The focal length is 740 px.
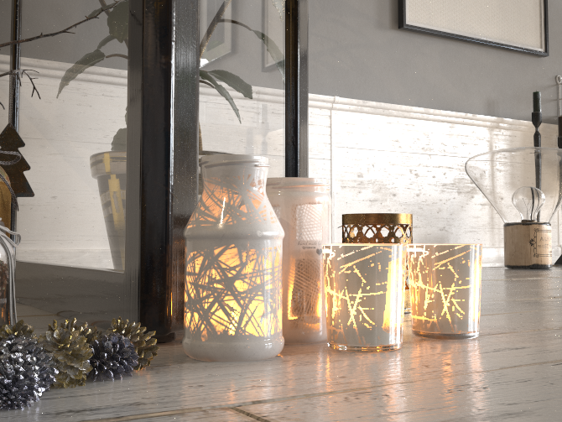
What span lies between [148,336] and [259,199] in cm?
15

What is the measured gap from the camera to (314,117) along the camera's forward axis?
8.26ft

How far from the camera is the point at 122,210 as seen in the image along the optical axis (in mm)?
848

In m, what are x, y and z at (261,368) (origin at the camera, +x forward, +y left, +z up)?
(0.60, 0.02, -0.13)

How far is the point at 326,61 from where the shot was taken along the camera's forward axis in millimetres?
2556

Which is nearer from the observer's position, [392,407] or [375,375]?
[392,407]

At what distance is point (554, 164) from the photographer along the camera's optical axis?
2.48 m

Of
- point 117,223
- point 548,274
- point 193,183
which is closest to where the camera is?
point 193,183

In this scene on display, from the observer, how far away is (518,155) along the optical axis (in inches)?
98.3

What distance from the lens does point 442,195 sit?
2814mm

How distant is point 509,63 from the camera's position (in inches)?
120

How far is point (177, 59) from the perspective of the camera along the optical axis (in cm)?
75

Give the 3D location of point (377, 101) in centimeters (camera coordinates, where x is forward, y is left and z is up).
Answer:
(267, -35, 39)

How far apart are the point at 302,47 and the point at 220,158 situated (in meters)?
0.71

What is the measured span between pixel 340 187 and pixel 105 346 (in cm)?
205

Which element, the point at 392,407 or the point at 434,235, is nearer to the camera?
the point at 392,407

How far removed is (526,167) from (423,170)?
41cm

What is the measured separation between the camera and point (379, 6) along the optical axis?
8.82 feet

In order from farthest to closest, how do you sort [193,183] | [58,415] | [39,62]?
[39,62], [193,183], [58,415]

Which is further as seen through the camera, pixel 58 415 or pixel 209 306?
pixel 209 306

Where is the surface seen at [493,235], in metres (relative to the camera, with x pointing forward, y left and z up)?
(2.95, -0.85, -0.10)

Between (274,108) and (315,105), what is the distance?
136cm

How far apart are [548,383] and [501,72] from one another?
267 centimetres
